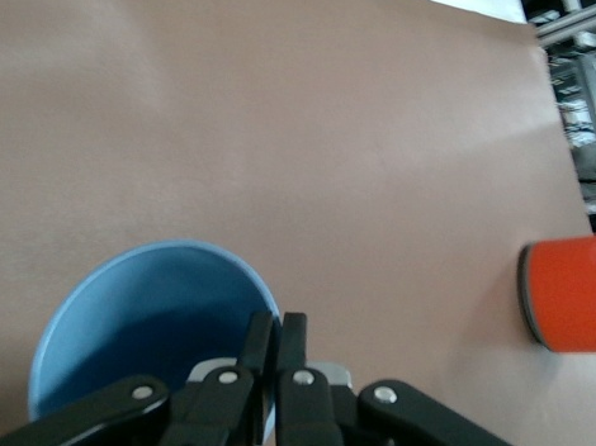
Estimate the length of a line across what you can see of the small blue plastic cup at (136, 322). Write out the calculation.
True size ≈ 7.1 cm
Edges: (39, 342), (271, 295)
Apparent size = √((271 - 39)² + (342 - 295)²) = 237 px
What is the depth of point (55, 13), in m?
0.326
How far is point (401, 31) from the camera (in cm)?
67.1
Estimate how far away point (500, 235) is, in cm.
74.5
